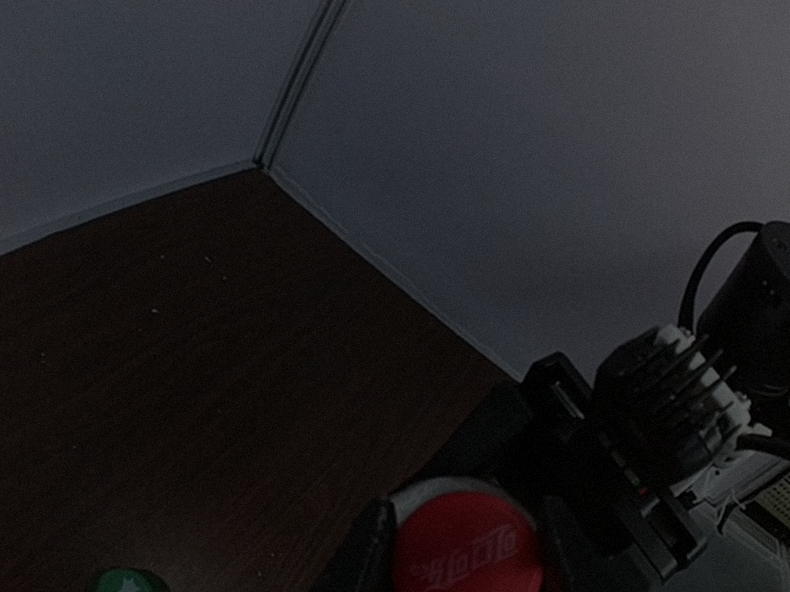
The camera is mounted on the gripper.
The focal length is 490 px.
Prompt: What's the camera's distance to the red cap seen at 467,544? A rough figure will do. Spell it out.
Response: eight centimetres

